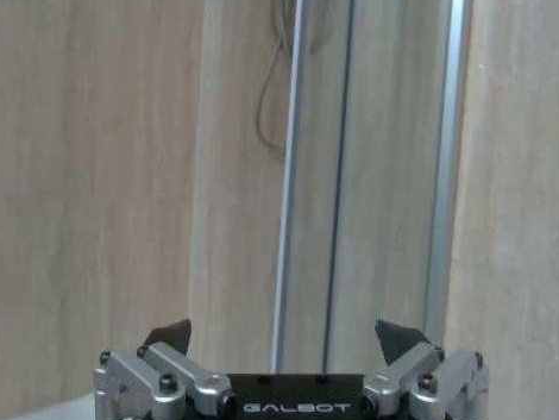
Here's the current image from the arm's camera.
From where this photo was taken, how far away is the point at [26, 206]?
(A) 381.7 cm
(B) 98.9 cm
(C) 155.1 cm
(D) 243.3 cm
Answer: (B)
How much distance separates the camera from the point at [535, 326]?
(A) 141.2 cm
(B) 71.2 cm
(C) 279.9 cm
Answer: (B)
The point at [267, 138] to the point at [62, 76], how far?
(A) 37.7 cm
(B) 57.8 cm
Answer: (B)
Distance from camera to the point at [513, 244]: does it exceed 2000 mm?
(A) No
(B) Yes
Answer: (A)
